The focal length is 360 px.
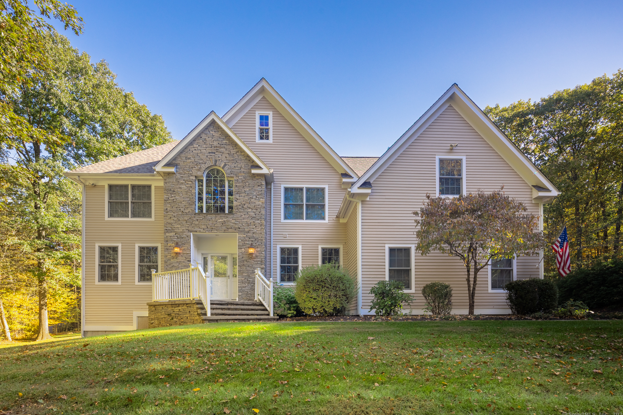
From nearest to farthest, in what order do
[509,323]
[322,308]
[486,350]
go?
[486,350]
[509,323]
[322,308]

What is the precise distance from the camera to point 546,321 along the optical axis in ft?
30.5

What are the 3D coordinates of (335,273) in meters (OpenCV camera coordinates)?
(0.77, 2.16, 11.76)

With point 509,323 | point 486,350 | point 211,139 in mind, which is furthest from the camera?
point 211,139

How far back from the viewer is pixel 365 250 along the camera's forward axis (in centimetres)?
1256

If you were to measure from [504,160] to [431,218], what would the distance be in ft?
15.6

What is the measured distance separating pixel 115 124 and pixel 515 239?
75.5 feet

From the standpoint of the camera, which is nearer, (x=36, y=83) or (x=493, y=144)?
(x=493, y=144)

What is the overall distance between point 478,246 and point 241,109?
10844 millimetres

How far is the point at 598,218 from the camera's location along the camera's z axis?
2191 cm

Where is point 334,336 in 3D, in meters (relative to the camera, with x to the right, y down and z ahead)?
(0.50, 2.76, 7.72)

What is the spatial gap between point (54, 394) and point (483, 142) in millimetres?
13815

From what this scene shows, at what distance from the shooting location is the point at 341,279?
38.6 feet

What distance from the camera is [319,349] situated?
6528mm

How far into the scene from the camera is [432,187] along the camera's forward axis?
13.1 meters

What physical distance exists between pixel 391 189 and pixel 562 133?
16693 millimetres

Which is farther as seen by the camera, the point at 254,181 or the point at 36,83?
the point at 36,83

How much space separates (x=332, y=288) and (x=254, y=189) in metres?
5.00

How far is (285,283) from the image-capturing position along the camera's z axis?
14.9 m

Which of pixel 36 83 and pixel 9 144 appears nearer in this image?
pixel 9 144

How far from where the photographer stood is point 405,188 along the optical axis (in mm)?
13012

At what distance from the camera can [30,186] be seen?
16506mm

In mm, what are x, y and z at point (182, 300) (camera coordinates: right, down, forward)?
(-4498, 3223, 12553)
